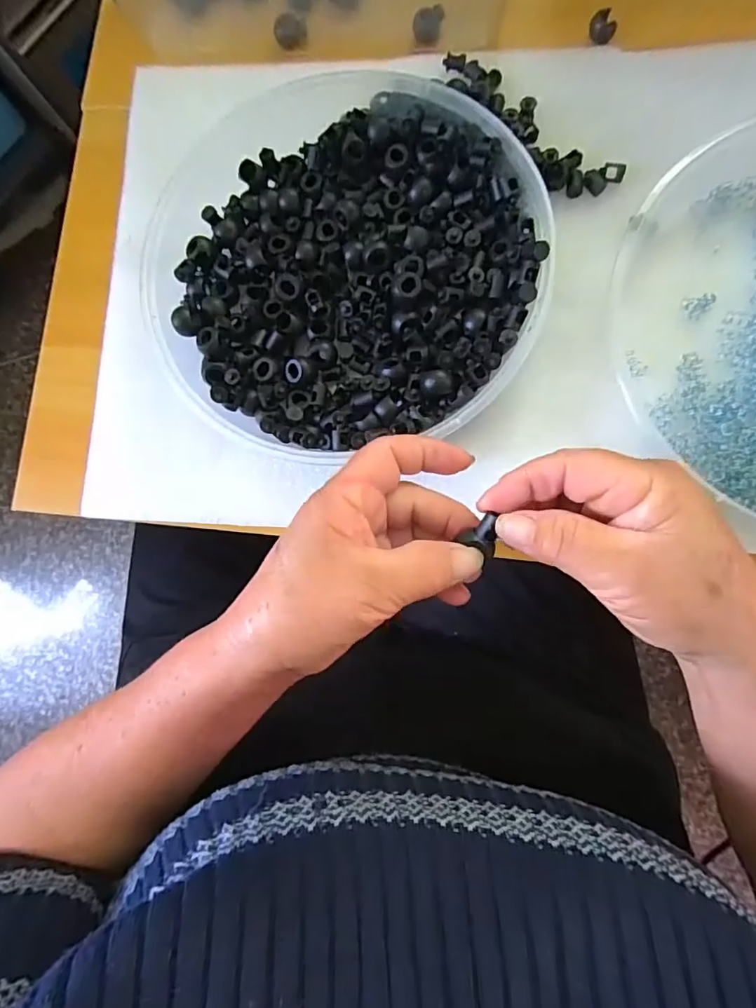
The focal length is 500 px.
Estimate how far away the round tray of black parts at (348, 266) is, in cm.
30.7
